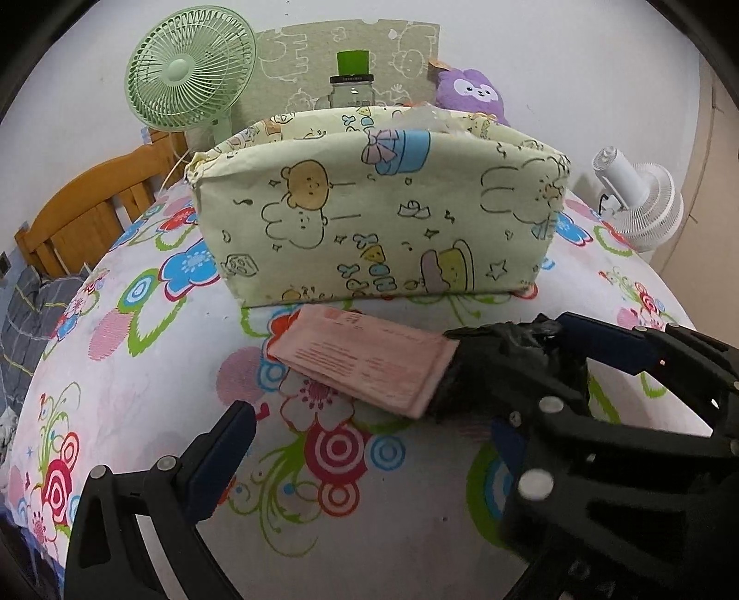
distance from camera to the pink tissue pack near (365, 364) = 12.5 cm.
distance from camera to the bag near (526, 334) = 11.6 cm.
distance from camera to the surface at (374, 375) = 12.1 cm.
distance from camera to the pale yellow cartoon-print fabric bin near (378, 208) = 12.4 cm.
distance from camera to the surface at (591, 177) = 57.4 cm.
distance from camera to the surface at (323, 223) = 12.6 cm.
